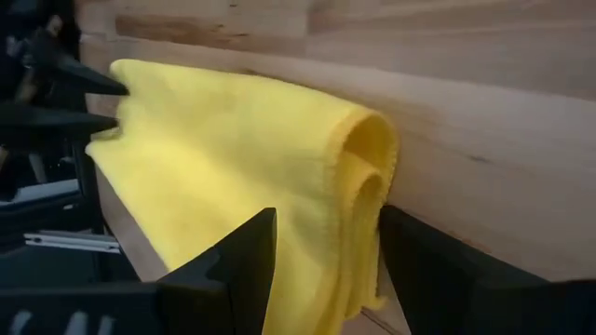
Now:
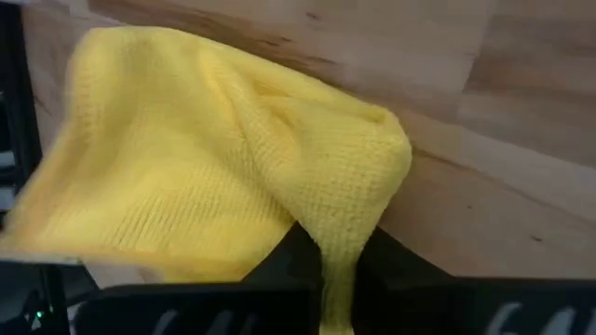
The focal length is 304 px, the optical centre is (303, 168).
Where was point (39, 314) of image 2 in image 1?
hidden
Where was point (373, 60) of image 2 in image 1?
[263, 26]
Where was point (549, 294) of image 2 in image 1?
on the gripper
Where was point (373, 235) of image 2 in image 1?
on the gripper
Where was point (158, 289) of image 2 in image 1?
on the gripper
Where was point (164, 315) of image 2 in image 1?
on the gripper
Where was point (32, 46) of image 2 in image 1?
hidden
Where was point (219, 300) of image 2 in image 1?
on the gripper
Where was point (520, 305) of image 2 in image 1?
on the gripper
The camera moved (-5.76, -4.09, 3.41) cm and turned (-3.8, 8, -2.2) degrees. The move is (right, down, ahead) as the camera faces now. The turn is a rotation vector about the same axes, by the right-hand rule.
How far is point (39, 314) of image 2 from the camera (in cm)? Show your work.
Match in image 1: hidden, so can't triangulate
Depth by eye ≈ 53.7 cm
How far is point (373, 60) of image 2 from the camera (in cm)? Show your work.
Match in image 1: (263, 26)
Lens distortion: small
Without the rotation = (263, 26) rotated by (3.8, -8, 2.2) degrees = (223, -6)
Parallax in x = 223 - 373 = -150 px
Pixels from centre = 223 - 303 = -80 px
Depth = (focal length · move right - pixels from centre · move ahead) / parallax = (304 · (-5.76) - (-80) · 3.41) / (-150) = (-1751.04 - (-272.8)) / (-150) = -1478.24 / (-150) = 9.9 cm
